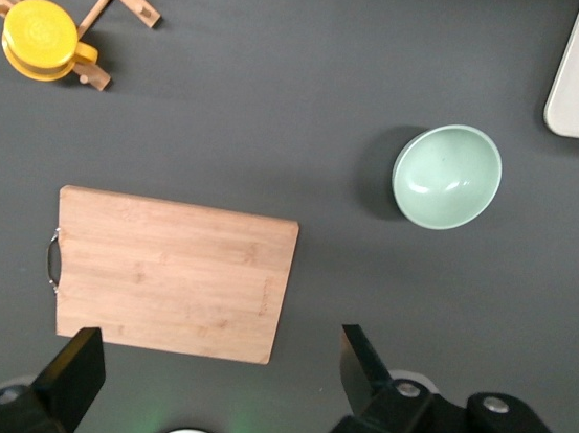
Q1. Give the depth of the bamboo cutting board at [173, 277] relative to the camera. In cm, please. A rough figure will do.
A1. 59

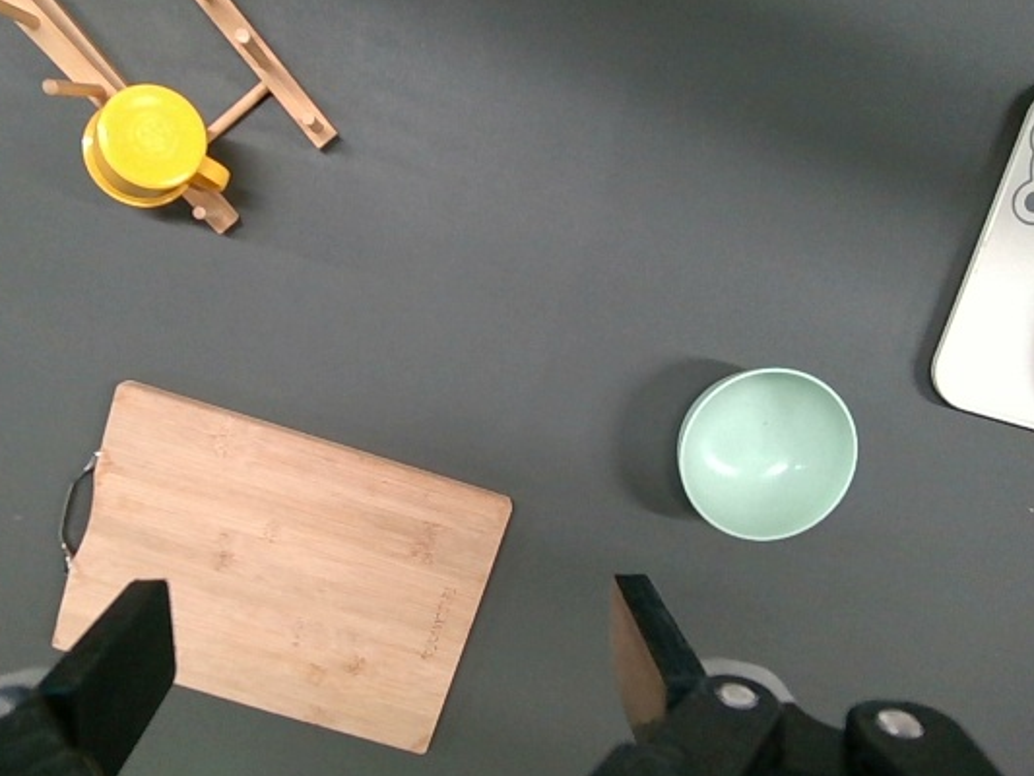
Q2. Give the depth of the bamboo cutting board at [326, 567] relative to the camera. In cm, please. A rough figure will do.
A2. 62

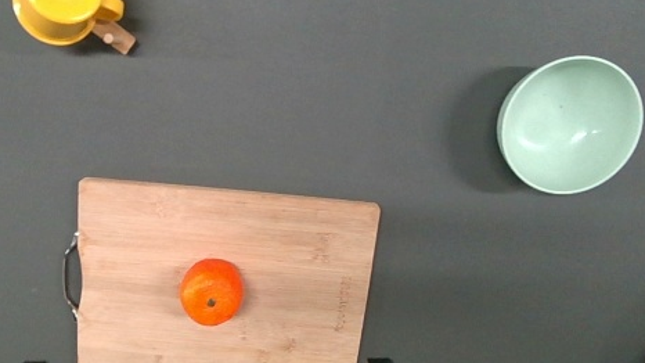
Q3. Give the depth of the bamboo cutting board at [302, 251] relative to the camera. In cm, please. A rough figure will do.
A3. 60

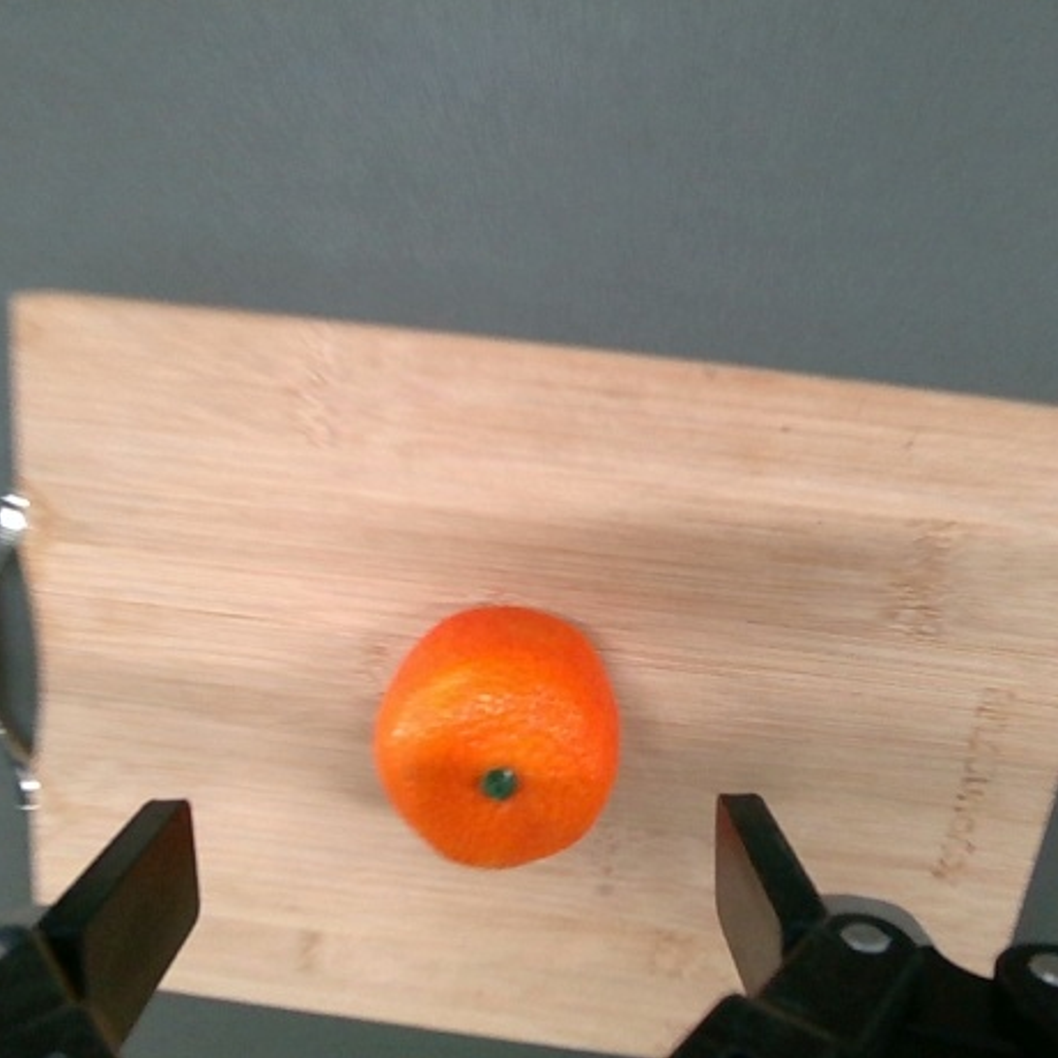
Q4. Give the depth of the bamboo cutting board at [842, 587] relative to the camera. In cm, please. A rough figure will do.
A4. 26

